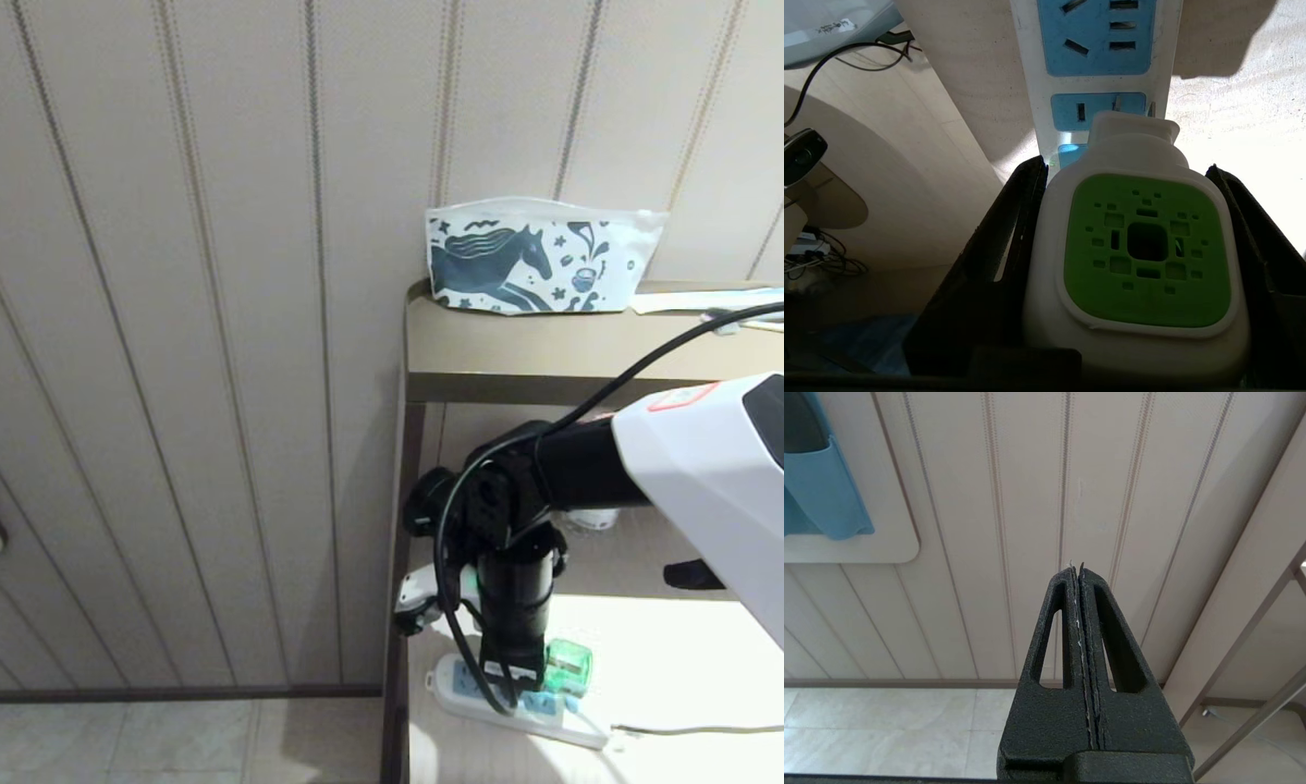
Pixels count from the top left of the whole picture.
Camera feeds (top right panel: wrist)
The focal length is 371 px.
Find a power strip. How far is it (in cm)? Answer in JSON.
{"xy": [1099, 39], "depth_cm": 12.5}
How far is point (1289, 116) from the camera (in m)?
0.187
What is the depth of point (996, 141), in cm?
20.8
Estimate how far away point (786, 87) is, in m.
1.135
